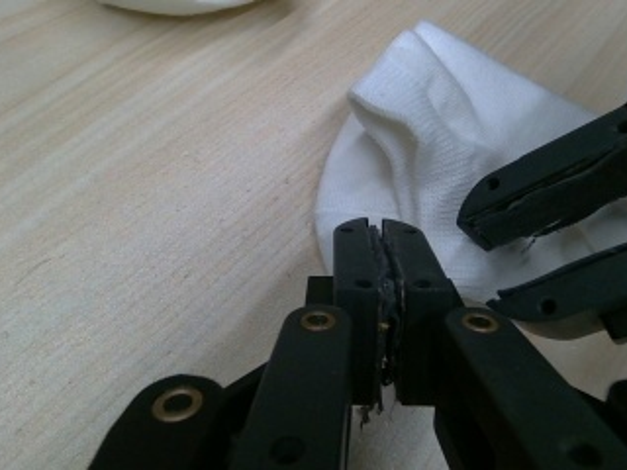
Prompt: Give me the depth of the surface at 279,183. Answer in cm.
Response: 12.5

Prompt: Would the surface at 222,108 be more than 7.1cm from the camera in this shot? Yes or no?
Response: Yes.

Prompt: What depth would a depth sensor at the camera report for the surface at 49,345? Answer in cm.
Response: 10.1

Prompt: The surface at 578,46 or the surface at 255,230: which one is farther away from the camera?
Response: surface at 578,46

Prompt: What's the depth of the surface at 91,284 in this frame? Answer in cm.
Response: 10.7

